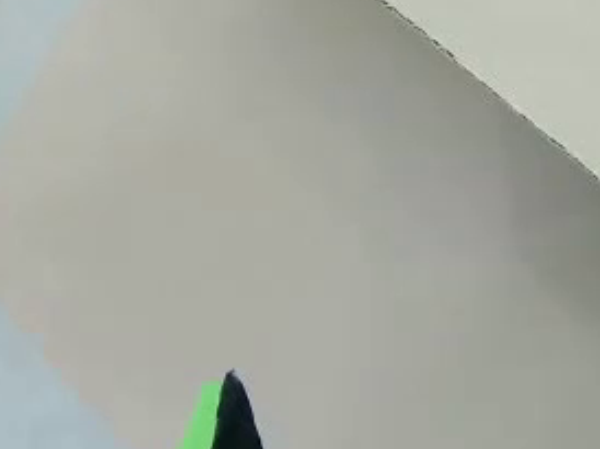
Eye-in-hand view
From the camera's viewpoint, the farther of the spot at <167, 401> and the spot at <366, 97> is the spot at <167, 401>.
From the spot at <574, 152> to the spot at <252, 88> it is 31.8 cm.
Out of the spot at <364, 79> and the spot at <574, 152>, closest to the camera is the spot at <574, 152>.
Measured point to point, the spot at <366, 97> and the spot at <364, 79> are 1.2 cm apart.
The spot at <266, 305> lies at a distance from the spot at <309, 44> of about 18.1 cm.
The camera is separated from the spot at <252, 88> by 54.2 cm.
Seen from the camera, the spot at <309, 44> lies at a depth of 52.2 cm.
